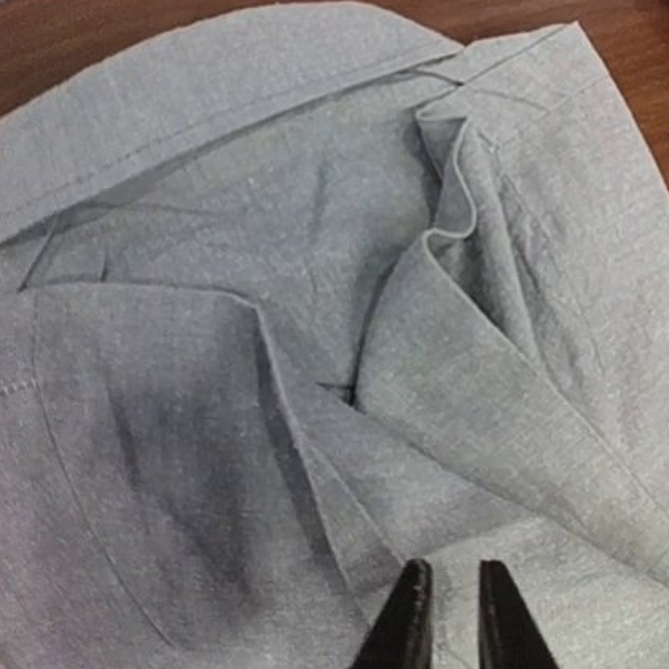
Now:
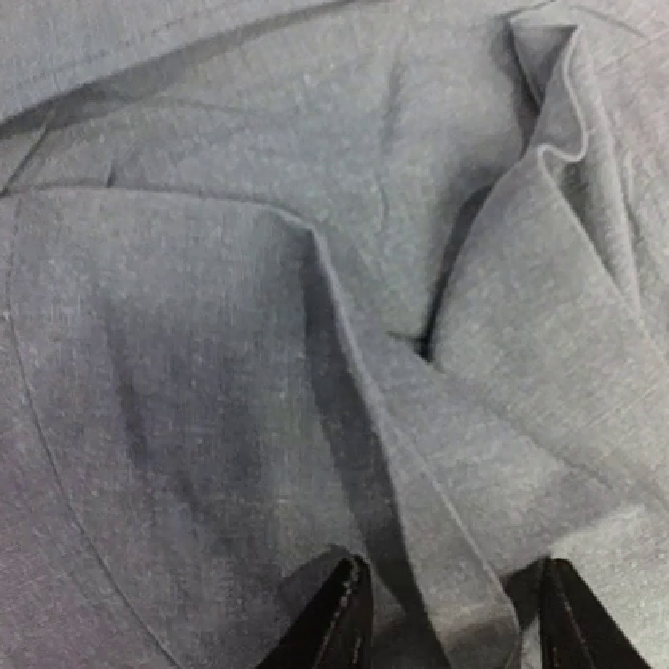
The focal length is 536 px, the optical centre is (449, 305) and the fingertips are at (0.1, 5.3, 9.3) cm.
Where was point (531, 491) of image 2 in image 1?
[440, 504]
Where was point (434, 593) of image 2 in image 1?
[354, 575]
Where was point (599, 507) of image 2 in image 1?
[500, 518]
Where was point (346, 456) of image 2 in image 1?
[293, 480]
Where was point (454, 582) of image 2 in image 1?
[369, 566]
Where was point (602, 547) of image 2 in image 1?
[504, 550]
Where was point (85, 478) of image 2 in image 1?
[96, 499]
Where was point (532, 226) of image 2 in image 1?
[423, 296]
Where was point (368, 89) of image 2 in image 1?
[301, 186]
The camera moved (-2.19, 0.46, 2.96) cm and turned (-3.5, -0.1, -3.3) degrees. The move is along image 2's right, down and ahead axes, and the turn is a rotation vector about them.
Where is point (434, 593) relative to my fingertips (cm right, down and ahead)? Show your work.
Same point in image 1: (354, 575)
Lens distortion: too large to triangulate
Depth ≈ 8.8 cm
Right of the camera ≈ -0.3 cm
Down from the camera ≈ 5.2 cm
From the fingertips = (right, down, depth) - fingertips = (-0.3, 5.2, 8.8) - (0.1, 5.3, 9.3) = (-0.4, -0.1, -0.5) cm
Would the fingertips close on that exact spot? yes
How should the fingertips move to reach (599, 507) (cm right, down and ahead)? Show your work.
Same point in image 1: (500, 518)
Lens distortion: too large to triangulate
Depth ≈ 10.4 cm
Right of the camera ≈ 3.1 cm
Down from the camera ≈ 4.2 cm
From the fingertips = (right, down, depth) - fingertips = (3.1, 4.2, 10.4) - (0.1, 5.3, 9.3) = (3.0, -1.1, 1.1) cm
Would the fingertips close on that exact spot? maybe
